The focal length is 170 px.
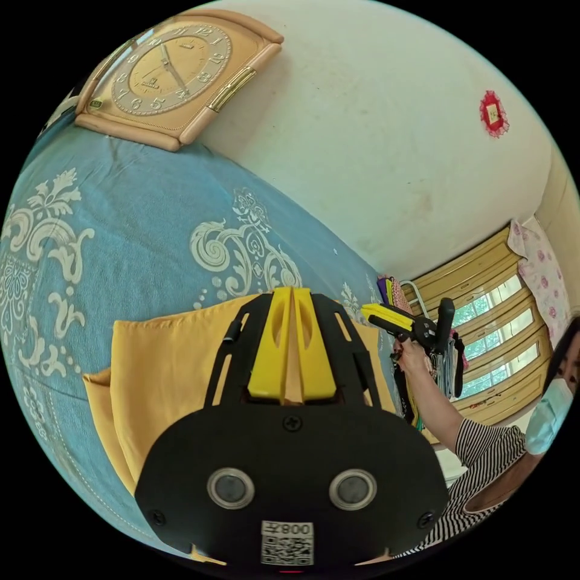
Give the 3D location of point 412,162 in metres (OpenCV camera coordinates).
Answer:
(0.494, -0.545, 0.463)

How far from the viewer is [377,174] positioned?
0.53 metres

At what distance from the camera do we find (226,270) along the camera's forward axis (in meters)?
0.27

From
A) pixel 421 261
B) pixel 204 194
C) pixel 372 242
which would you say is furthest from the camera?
pixel 421 261

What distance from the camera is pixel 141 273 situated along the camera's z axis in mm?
161

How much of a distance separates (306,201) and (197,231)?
506 mm

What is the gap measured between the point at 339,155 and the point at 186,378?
696 millimetres

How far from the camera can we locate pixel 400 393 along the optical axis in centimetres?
67.8

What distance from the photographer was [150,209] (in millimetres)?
189

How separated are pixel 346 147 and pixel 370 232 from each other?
1.750 feet

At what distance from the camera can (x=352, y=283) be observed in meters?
0.70

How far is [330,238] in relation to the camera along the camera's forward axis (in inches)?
27.81

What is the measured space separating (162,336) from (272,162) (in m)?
0.56

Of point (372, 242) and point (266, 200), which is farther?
point (372, 242)

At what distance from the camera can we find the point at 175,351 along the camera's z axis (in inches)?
6.15

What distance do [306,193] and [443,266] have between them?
187.2 cm

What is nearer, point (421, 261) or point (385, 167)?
point (385, 167)

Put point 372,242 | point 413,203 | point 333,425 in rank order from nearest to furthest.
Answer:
1. point 333,425
2. point 413,203
3. point 372,242

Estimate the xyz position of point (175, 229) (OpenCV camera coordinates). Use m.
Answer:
(-0.181, -0.101, 0.216)

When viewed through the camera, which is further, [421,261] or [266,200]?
[421,261]

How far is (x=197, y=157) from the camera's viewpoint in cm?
29.5

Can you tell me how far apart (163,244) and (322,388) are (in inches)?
10.27

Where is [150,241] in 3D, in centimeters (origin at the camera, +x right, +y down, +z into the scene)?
(-19.7, -7.5, 18.1)
